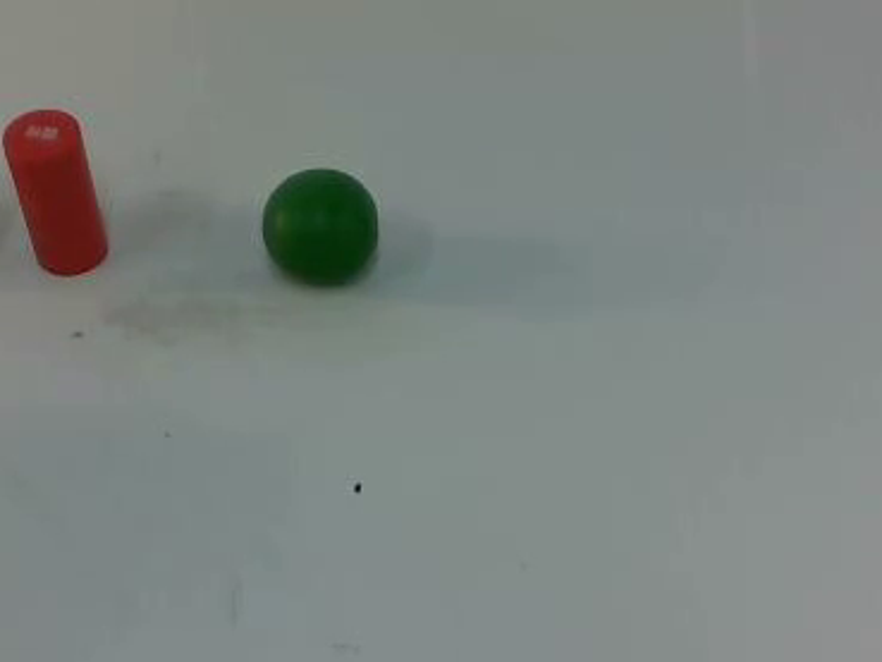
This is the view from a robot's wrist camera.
Suppose the picture is spun 180°: on which side of the green ball does the red cylinder at x=41, y=142 land, right or left?
Right
When the green ball and the red cylinder at x=41, y=142 are slid together sideways, which edge of the red cylinder at x=41, y=142 makes contact, right or left?
Right
